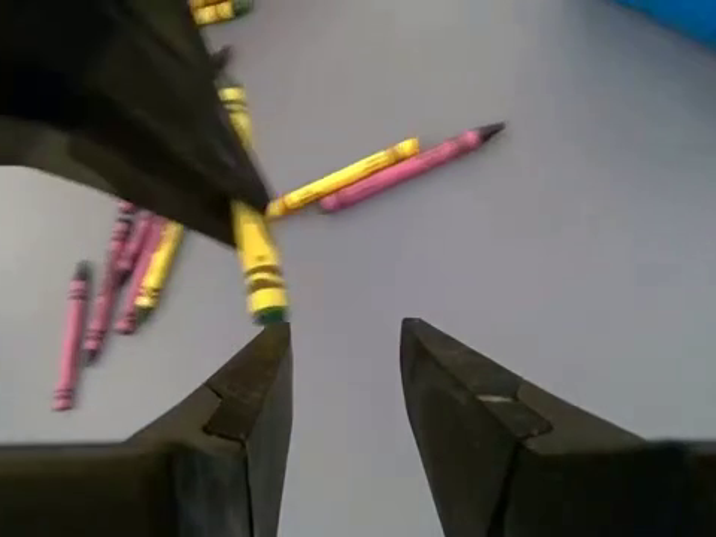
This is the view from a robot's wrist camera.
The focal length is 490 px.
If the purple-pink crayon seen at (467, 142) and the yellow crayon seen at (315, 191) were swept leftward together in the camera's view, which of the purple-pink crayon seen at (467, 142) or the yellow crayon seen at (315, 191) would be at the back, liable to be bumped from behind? The purple-pink crayon.
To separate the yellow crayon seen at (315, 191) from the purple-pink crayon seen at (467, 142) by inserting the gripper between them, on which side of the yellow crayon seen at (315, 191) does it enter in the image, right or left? Right.
